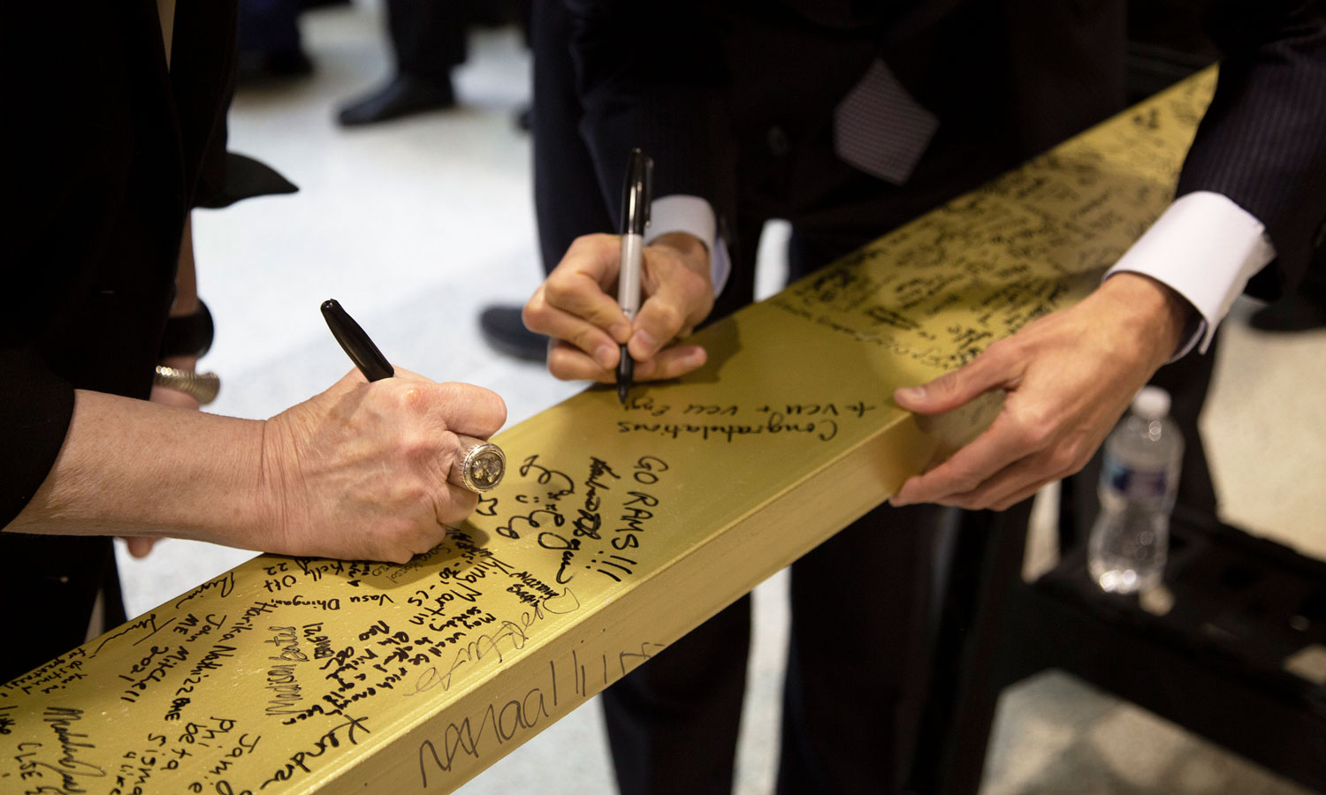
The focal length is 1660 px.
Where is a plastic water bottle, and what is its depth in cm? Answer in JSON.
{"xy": [1135, 495], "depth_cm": 152.4}
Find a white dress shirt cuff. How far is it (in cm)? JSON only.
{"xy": [1201, 257], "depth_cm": 102.8}
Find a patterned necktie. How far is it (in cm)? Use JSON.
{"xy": [882, 126], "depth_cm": 118.1}
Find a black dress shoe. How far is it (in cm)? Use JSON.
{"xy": [398, 101], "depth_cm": 305.8}
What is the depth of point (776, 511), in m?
0.914
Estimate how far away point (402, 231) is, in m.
2.548
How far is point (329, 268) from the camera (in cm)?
240.1
